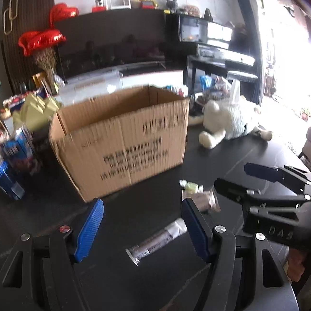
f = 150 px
Prompt: Looking at this photo, what's the depth of the snack bar at 158,240 in centimetres?
Response: 19.9

Prompt: At what distance from the camera does point 81,60 appear in centimetres?
Response: 111.8

Prompt: Next: point 58,136 or point 174,270, which is closer to the camera?
Response: point 174,270

Prompt: Estimate the true distance between the snack bar at 158,240 and point 92,140. In centimetres, please.
Response: 17.7

